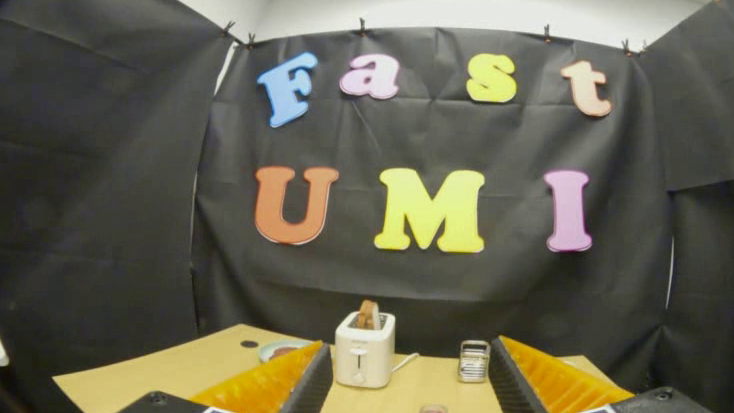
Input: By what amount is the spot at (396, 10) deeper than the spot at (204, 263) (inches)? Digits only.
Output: 13.7
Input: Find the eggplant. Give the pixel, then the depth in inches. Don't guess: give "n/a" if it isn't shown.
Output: n/a
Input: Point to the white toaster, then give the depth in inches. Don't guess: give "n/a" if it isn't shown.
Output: (364, 348), 25.6 inches
